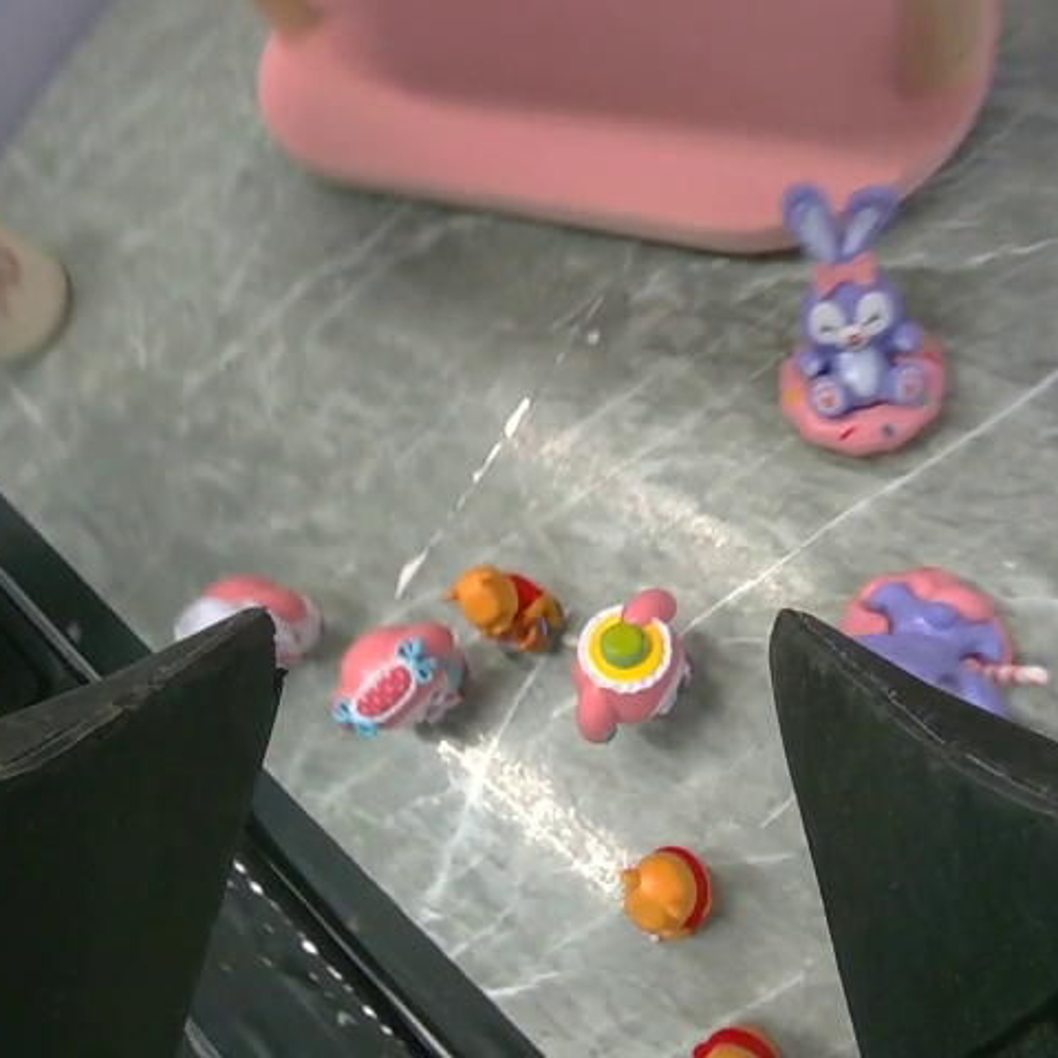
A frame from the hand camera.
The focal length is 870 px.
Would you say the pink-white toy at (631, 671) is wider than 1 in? yes
